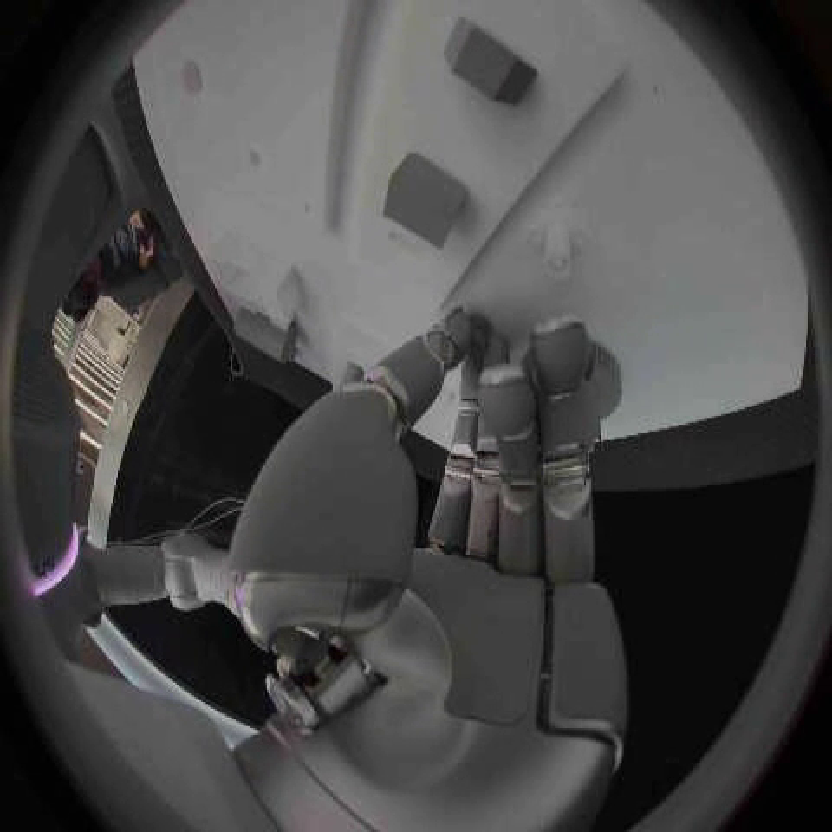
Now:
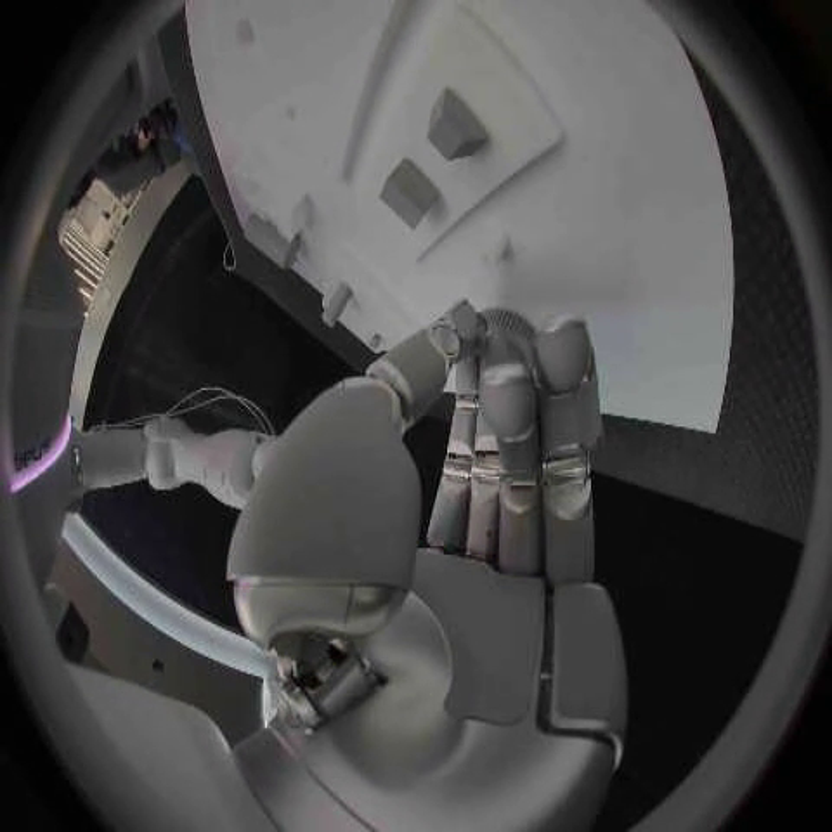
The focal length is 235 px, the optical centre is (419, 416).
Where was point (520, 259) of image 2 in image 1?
[584, 260]
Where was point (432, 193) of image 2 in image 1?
[458, 192]
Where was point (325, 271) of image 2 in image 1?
[328, 355]
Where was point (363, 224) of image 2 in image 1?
[365, 281]
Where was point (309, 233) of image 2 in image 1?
[304, 315]
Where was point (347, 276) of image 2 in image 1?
[355, 354]
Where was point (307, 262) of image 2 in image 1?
[309, 350]
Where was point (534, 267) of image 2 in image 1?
[603, 266]
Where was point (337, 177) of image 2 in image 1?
[323, 225]
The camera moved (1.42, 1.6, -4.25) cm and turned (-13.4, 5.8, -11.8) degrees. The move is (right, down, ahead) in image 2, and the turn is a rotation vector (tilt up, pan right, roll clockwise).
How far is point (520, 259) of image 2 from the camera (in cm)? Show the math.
In image 1: (584, 260)
Lens distortion: too large to triangulate
Depth ≈ 10.8 cm
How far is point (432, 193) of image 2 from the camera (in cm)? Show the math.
In image 1: (458, 192)
Lens distortion: too large to triangulate
Depth ≈ 9.0 cm
